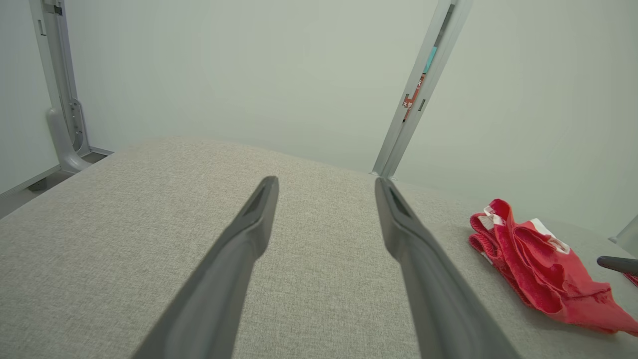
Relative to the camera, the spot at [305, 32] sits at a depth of 0.634 meters.
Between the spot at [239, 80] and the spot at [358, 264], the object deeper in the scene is the spot at [239, 80].
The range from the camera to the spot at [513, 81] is 0.661 meters.
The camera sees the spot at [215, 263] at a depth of 0.065 meters.
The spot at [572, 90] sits 0.662 meters from the camera.
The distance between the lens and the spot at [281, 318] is 0.200 meters.
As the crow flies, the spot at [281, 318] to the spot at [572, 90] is 0.954 meters.
